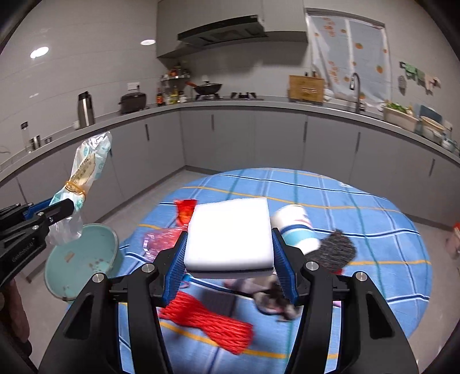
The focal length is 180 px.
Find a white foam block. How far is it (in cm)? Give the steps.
Pixel: (229, 240)
Edges: (187, 241), (271, 236)
Apparent span = √((271 - 187)² + (241 - 236)²) = 84 px
Actual span ≈ 5.3 cm
Distance from the camera = focal length · actual span / apparent span = 180 · 5.3 / 84 = 11.4 cm
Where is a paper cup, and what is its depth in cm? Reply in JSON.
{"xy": [291, 220], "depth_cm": 25.7}
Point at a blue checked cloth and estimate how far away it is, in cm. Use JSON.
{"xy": [353, 211], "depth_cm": 32.7}
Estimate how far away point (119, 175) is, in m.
1.26
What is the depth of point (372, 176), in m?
1.07
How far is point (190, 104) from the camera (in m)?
1.57
